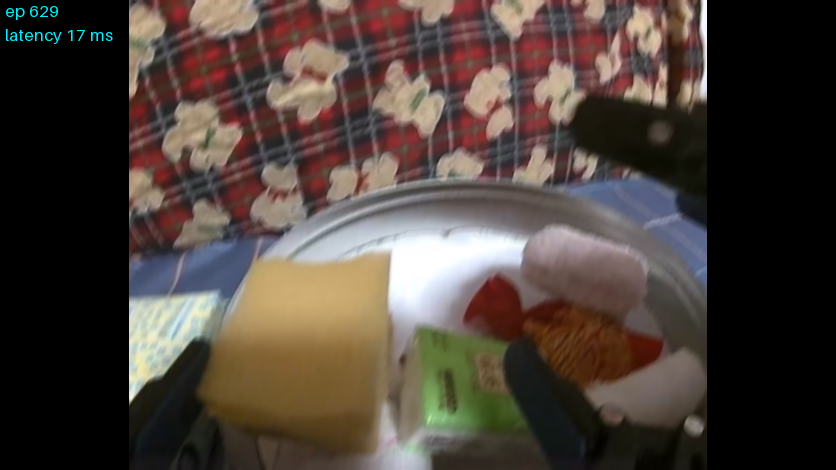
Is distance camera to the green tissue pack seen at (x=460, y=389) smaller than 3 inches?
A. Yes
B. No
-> B.
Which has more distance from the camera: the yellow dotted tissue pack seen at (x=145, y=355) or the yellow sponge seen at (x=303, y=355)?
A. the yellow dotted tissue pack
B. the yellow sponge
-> A.
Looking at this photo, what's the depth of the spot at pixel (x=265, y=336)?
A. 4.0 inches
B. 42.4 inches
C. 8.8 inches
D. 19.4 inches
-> A.
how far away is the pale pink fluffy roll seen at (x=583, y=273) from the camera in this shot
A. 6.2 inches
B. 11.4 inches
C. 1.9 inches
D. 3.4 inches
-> A.
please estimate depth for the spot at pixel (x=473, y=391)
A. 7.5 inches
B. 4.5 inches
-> B.
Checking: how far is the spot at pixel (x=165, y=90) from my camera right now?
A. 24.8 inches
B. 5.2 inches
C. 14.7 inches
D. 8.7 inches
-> D.
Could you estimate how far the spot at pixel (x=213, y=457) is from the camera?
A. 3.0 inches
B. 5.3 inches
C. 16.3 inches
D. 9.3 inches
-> B.
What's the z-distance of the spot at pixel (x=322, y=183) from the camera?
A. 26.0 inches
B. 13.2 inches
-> B.
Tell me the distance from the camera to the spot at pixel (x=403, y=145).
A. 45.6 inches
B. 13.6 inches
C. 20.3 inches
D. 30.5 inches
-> B.
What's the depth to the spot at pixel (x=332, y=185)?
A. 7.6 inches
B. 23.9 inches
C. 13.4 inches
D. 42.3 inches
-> C.
